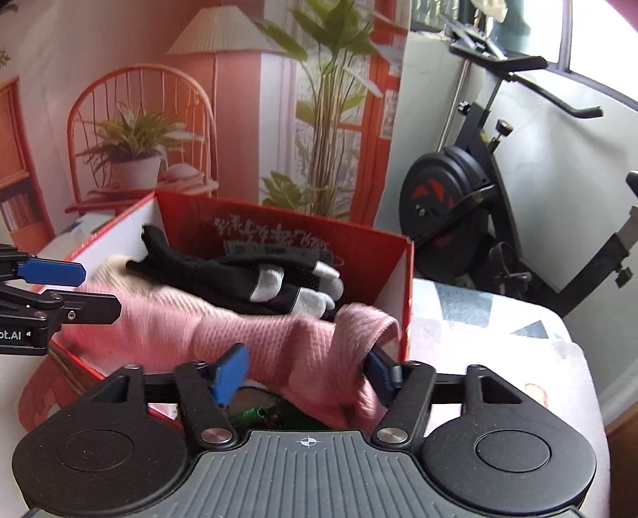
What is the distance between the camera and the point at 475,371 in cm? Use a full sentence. The z-distance from the camera to the point at 475,371 is 8.4 centimetres.
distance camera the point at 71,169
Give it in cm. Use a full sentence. Measured from the camera, the point at 71,169 is 58.6 centimetres away.
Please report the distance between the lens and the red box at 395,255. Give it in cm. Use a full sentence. The distance between the lens and the red box at 395,255 is 28.9 centimetres.
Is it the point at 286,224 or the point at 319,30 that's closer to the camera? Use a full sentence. Measured from the camera, the closer of the point at 286,224 and the point at 319,30 is the point at 286,224.
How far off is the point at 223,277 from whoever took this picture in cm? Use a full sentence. The camera is separated from the point at 223,277 by 24.0 centimetres.
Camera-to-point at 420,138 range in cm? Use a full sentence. The distance from the camera to the point at 420,138 is 114.4 centimetres.
